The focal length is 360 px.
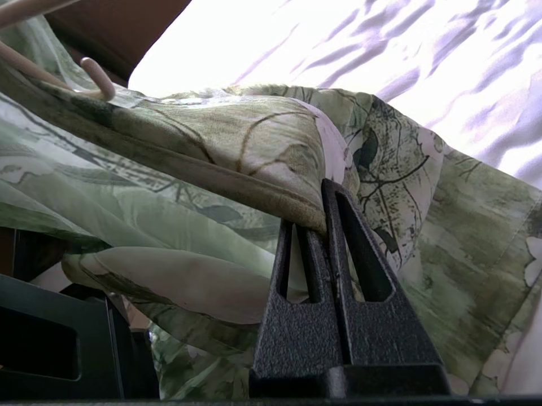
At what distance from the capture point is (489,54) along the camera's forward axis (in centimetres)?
29.2

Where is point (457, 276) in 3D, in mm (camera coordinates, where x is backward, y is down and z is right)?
(-243, 51, 130)

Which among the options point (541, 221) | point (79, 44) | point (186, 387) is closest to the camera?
point (541, 221)

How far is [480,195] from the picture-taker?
25.1 centimetres

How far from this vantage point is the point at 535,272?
0.220 meters

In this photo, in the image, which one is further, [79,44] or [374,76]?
[79,44]

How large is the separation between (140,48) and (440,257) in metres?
1.573

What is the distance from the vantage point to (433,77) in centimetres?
32.1

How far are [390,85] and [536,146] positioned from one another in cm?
14.7

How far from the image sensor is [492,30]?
0.983ft

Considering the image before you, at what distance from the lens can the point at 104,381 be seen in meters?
0.430

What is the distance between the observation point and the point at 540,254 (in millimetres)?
222

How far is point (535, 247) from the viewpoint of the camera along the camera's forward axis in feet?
0.738

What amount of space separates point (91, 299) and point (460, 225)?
1.581ft

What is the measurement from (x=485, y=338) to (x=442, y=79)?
218 millimetres

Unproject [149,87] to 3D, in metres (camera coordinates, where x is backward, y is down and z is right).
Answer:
(-0.657, -0.205, -0.214)

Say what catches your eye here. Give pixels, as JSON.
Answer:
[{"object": "shirt", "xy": [199, 140]}]

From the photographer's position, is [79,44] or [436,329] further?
[79,44]
